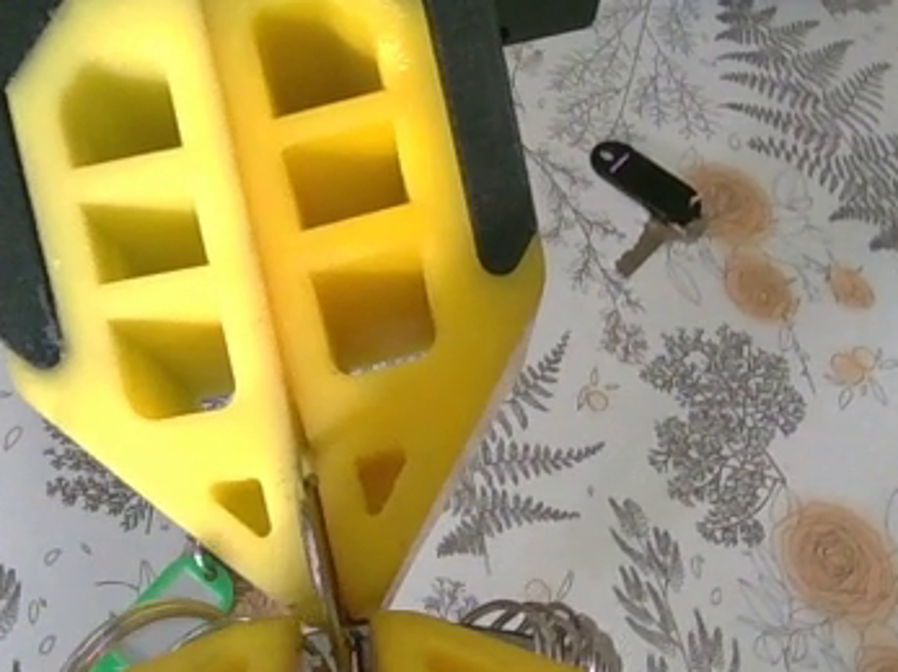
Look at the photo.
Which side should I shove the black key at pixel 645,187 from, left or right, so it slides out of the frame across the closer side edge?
left
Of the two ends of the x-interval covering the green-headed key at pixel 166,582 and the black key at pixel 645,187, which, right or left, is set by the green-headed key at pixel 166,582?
left
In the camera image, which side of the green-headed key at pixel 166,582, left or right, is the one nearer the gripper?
right
